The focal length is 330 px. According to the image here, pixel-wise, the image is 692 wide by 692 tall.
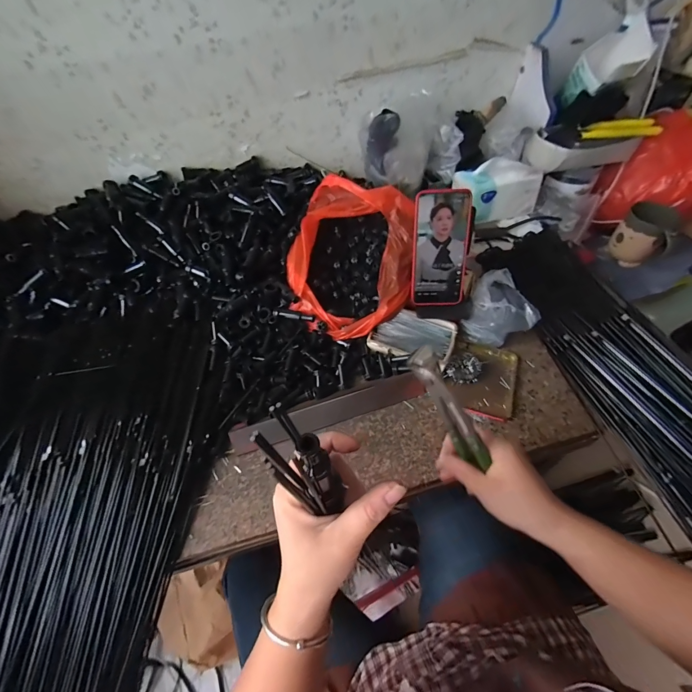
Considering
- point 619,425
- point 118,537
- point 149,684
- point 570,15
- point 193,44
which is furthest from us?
point 149,684

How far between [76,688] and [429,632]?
1.307ft

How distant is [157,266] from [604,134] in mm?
879

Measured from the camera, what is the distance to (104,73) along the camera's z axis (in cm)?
52.5

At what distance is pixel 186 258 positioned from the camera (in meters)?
0.606

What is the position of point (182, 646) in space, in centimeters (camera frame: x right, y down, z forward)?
(-41.0, 75.4, 82.1)

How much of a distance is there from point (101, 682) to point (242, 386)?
12.95 inches

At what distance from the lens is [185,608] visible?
0.824 metres

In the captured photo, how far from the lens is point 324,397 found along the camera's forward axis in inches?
19.36

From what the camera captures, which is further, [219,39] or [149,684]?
[149,684]

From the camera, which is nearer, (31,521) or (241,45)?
(31,521)

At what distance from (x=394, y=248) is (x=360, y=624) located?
0.619m

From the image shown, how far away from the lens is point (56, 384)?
18.30 inches

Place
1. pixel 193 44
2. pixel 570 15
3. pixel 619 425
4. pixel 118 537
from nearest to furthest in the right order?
pixel 118 537 < pixel 619 425 < pixel 193 44 < pixel 570 15

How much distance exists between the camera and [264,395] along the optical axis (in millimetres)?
489

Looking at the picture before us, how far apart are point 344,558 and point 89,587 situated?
1.095 ft

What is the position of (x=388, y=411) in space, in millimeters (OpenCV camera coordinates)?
(62, 97, 483)

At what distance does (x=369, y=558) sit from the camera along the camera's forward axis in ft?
3.288

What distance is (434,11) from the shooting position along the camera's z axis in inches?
22.34

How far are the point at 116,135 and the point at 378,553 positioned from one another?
122.1 cm

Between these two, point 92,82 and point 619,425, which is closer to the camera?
point 619,425

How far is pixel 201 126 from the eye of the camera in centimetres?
61.6

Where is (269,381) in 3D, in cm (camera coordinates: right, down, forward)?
(-11.7, 5.4, 49.8)
